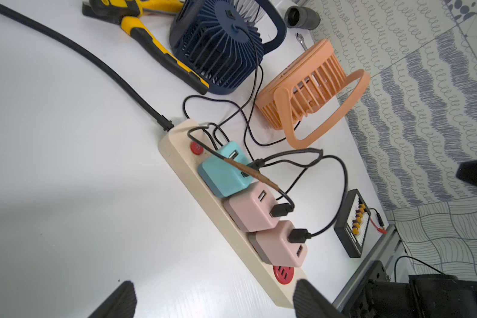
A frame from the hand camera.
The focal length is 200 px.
In the direction the fingers point, how far is the orange fan at x=314, y=78 ahead of the jaws, in centimeters? Reply in plain English. Answer: To be level with the orange fan at x=314, y=78, the gripper must still advance 24.6 cm.
In the direction the fingers point, how far is the teal adapter at x=226, y=180 ahead of the jaws, in centimeters? Reply in plain English. Answer: To be level with the teal adapter at x=226, y=180, the gripper must still advance 10.8 cm.
Is the target, the orange fan at x=314, y=78, left or right of where the fingers are? Reply in plain English. Answer: To bring the tool in line with the orange fan at x=314, y=78, nudge it right.
How far to the left or right of where the gripper is pointing is the teal adapter at x=226, y=180, in centimeters? Reply in plain English. Answer: The left-right offset of the teal adapter at x=226, y=180 with respect to the end effector is 1.0 cm to the right.
How far do you have to raise or lower the gripper, in its own frame, to point straight at the orange fan at x=314, y=78, in centimeters? Reply in plain English. Answer: In the gripper's frame, the orange fan at x=314, y=78's up/down displacement from the approach line is 7.4 cm up.
